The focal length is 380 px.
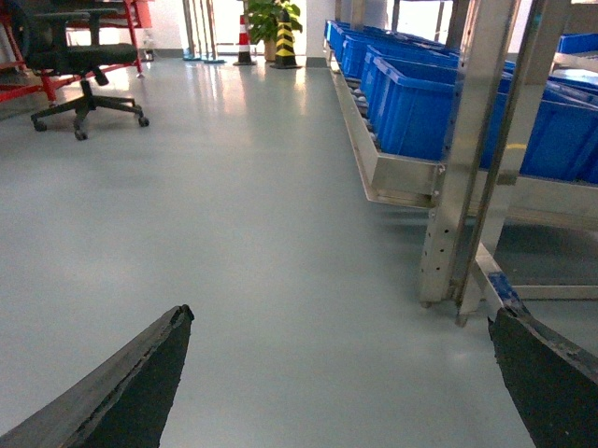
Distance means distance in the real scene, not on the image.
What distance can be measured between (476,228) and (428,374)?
312mm

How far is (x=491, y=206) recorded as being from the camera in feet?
2.314

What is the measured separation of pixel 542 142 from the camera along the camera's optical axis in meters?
0.800

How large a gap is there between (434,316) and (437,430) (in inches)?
11.56

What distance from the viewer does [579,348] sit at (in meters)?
0.077

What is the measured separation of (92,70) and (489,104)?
86.54 inches

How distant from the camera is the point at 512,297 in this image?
26.09 inches

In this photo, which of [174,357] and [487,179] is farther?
[487,179]

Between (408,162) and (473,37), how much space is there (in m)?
0.248

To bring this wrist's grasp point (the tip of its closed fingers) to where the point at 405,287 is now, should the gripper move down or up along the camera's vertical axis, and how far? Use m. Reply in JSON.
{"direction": "down", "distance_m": 0.123}

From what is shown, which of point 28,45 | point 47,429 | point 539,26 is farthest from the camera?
point 28,45

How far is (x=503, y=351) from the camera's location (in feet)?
0.309

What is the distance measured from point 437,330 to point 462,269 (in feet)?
0.515

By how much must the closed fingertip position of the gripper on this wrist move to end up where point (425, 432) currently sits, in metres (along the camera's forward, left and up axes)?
(0.551, -0.202, -0.328)

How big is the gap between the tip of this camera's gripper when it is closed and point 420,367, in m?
0.752

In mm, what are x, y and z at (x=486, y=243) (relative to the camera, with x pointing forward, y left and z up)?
(750, -364, -21)

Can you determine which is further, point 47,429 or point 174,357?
point 174,357

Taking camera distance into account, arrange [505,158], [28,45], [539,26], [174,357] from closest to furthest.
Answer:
[174,357]
[539,26]
[505,158]
[28,45]

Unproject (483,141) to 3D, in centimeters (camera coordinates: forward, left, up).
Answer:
(69.4, -33.2, 17.1)

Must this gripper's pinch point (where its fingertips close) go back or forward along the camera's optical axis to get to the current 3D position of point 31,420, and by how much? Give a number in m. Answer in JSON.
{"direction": "back", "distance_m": 0.036}

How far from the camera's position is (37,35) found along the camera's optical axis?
6.247 feet

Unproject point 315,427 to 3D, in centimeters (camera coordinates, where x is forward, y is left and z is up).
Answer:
(66.0, -1.8, -34.4)

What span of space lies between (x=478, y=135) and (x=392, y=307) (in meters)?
0.446

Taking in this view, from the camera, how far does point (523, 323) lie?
0.283ft

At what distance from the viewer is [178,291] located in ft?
3.182

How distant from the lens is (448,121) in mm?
708

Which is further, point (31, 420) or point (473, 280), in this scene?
point (473, 280)
